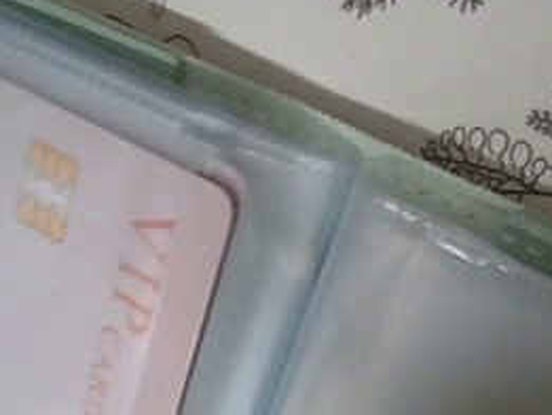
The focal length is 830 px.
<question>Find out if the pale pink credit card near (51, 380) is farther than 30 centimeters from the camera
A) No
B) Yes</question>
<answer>A</answer>
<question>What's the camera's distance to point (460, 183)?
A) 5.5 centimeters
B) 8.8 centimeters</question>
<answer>B</answer>
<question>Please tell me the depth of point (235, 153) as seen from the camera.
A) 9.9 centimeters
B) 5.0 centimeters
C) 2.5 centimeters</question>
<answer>A</answer>
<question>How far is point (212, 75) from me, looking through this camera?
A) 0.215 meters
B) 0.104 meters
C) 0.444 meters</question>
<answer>B</answer>
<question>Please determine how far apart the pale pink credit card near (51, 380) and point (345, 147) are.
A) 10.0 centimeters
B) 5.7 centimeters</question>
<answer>B</answer>
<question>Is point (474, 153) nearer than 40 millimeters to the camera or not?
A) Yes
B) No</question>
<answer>B</answer>
